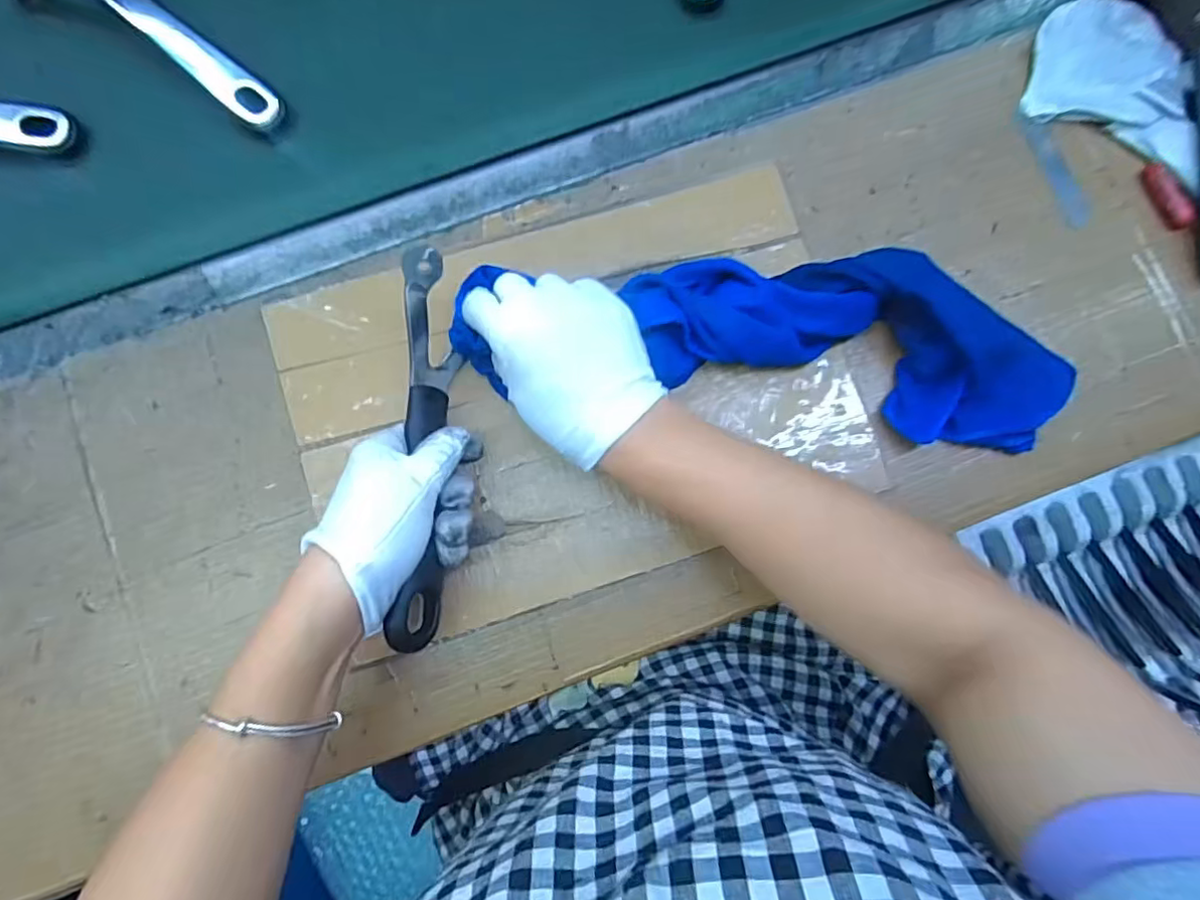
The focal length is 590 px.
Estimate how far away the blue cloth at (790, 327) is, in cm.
38.5
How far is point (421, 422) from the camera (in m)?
0.337
